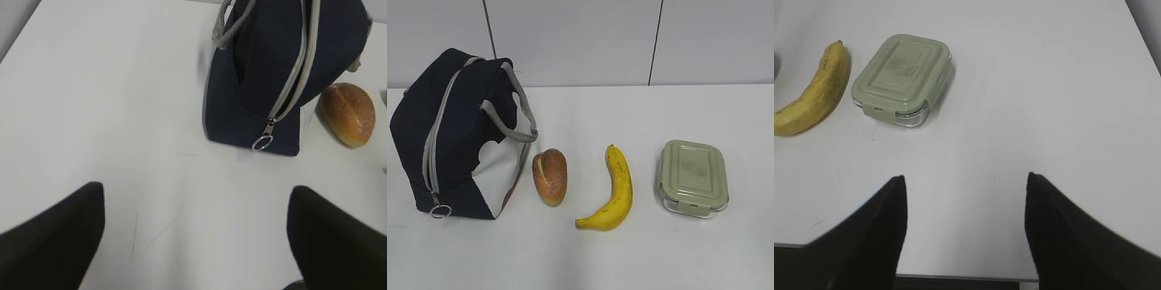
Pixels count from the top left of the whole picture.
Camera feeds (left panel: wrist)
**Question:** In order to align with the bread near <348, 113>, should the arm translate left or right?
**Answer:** The answer is right.

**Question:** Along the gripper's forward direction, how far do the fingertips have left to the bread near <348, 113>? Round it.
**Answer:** Approximately 32 centimeters.

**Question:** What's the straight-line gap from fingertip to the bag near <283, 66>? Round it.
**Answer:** Looks like 22 centimeters.

